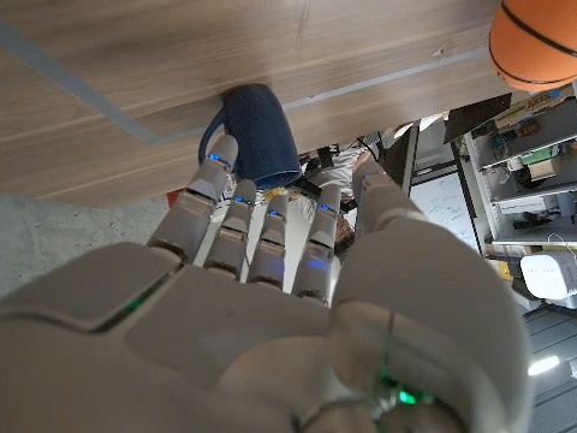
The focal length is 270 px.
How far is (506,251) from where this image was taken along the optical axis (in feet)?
7.001

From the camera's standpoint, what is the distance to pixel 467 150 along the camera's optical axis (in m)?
2.325

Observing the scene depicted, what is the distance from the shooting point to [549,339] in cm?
192.5

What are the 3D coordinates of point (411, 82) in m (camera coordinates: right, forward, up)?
(0.208, 0.433, 0.209)

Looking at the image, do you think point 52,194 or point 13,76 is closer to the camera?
point 13,76

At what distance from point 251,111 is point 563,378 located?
250.2 cm

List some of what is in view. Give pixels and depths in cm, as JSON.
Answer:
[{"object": "dark blue cup", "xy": [257, 132], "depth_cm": 30.7}, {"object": "basketball", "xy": [563, 39], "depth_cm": 21.5}]

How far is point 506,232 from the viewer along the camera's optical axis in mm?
2167

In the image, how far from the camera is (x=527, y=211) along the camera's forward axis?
195.0cm

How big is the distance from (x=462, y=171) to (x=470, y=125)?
1.577 metres

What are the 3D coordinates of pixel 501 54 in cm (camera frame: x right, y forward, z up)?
(22.6, 26.3, 15.8)

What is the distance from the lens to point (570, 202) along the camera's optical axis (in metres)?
1.691

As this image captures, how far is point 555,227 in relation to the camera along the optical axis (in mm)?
1811

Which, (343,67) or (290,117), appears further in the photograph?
(290,117)

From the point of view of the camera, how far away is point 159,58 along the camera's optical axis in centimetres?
24.8

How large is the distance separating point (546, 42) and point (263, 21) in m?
0.256

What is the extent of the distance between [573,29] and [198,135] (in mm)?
426

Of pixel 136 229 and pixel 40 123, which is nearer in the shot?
pixel 40 123
